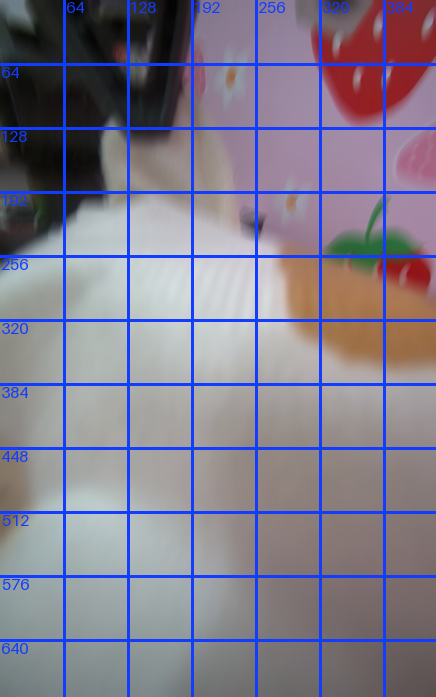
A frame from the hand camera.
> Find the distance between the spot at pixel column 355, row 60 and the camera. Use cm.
I'd estimate 31 centimeters.
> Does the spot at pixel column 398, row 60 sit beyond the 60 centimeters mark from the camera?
No
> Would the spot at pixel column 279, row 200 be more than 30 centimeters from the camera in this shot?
Yes
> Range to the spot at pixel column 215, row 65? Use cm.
Roughly 39 centimeters.
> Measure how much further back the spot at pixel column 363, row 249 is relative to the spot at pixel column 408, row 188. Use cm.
About 6 centimeters.
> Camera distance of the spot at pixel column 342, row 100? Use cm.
Looks like 33 centimeters.
